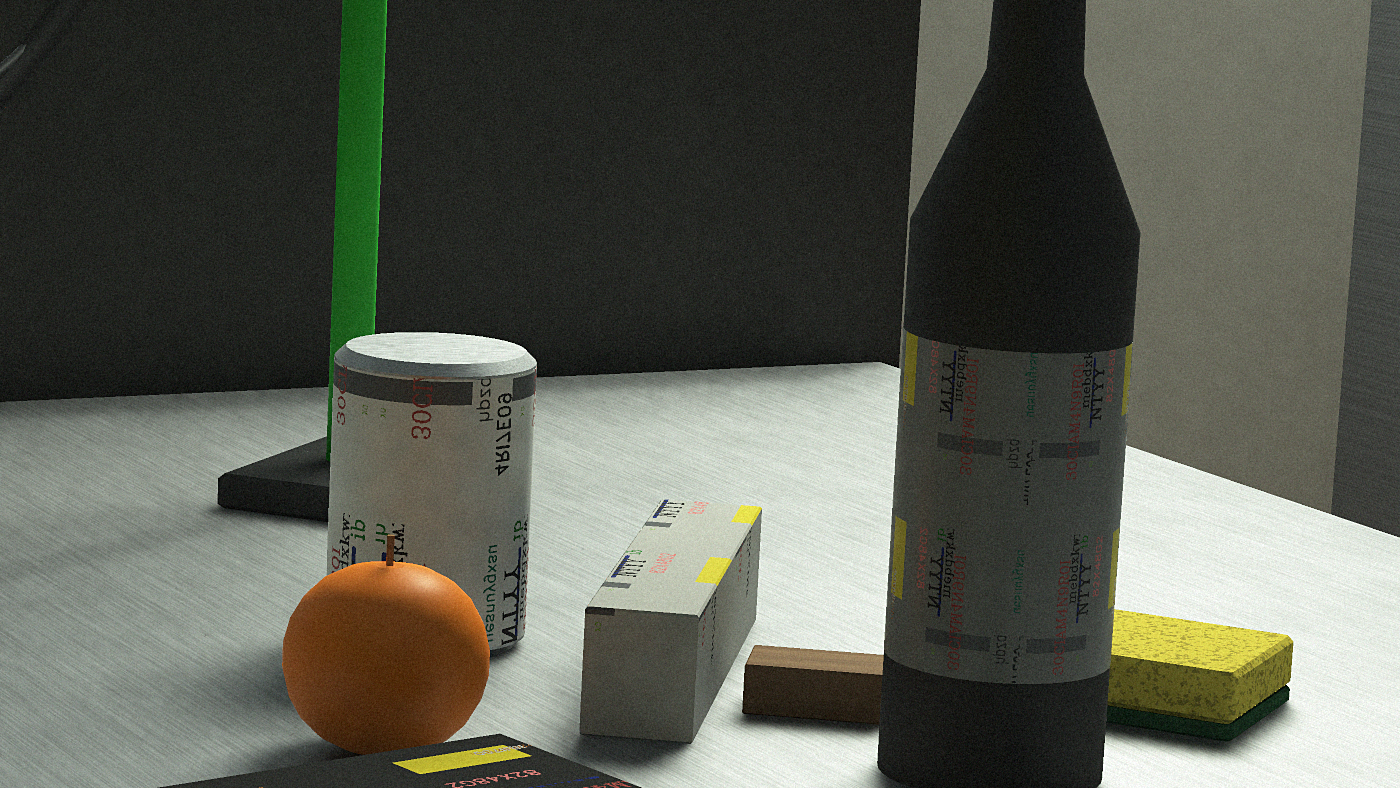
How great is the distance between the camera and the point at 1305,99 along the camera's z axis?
15.756ft

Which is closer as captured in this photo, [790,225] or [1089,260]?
[1089,260]

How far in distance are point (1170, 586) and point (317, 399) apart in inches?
19.32

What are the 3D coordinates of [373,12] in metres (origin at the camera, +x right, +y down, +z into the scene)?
(-0.137, -0.160, 1.792)

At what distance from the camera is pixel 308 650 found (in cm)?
140.1

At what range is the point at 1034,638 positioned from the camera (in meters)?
1.399

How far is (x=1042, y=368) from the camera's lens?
138.3 cm

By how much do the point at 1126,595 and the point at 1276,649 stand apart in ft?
0.605

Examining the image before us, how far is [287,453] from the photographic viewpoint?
1841mm

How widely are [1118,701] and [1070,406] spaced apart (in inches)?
6.53

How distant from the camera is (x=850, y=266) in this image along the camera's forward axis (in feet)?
7.266

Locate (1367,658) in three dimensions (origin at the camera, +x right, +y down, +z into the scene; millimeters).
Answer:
(255, 101, 1634)

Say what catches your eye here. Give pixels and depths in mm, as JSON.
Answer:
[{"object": "block", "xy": [813, 684], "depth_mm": 1498}]

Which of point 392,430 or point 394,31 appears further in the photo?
point 394,31

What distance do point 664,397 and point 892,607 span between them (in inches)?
26.95

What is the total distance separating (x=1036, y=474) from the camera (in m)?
1.389

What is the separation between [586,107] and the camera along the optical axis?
83.59 inches

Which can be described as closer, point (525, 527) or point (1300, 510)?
point (525, 527)
